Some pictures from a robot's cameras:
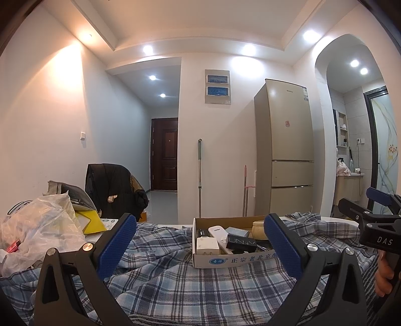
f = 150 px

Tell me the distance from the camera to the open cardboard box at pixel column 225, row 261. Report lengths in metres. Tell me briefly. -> 0.263 m from the camera.
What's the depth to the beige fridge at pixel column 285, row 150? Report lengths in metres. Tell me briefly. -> Somewhere near 1.279 m.
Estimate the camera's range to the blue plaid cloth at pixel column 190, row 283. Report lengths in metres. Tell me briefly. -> Roughly 0.223 m.
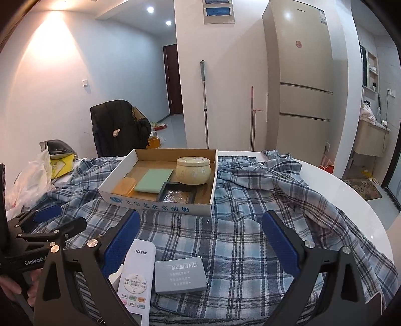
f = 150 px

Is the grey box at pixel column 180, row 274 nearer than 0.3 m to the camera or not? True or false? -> true
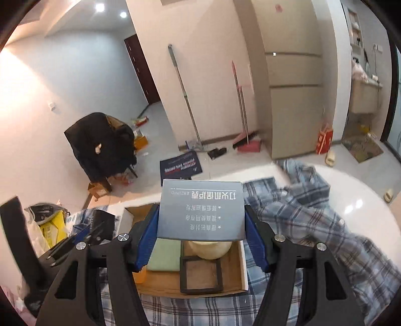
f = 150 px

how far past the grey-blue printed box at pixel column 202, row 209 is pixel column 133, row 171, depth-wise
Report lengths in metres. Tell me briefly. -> That's about 1.575 m.
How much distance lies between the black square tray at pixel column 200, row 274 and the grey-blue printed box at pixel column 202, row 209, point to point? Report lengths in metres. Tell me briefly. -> I get 0.186 m.
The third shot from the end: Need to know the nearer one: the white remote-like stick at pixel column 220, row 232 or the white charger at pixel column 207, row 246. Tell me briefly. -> The white charger, I think.
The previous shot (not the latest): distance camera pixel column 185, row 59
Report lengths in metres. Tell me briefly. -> I'd estimate 1.360 m.
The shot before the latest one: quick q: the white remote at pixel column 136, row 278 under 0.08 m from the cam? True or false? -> false
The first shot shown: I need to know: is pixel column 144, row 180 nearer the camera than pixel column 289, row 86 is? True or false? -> false
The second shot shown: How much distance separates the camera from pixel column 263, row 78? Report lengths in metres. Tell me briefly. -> About 1.306 m.
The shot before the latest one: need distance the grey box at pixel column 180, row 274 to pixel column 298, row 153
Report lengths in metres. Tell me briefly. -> Looks like 1.385 m.
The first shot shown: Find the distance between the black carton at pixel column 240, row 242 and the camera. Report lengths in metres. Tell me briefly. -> Roughly 0.296 m from the viewpoint.
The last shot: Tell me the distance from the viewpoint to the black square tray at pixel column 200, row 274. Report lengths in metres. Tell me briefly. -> Depth: 0.215 m.
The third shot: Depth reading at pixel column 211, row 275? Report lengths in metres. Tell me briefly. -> Depth: 0.211 m.
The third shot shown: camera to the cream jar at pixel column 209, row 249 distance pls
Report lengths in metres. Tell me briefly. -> Its depth is about 0.208 m.
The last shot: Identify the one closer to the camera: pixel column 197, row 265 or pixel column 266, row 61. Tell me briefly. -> That would be pixel column 197, row 265.
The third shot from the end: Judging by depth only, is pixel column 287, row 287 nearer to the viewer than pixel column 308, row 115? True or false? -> true
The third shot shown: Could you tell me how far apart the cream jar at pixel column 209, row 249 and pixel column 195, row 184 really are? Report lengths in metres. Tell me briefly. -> Roughly 0.144 m.
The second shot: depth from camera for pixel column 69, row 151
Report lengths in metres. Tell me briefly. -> Roughly 0.493 m from the viewpoint.
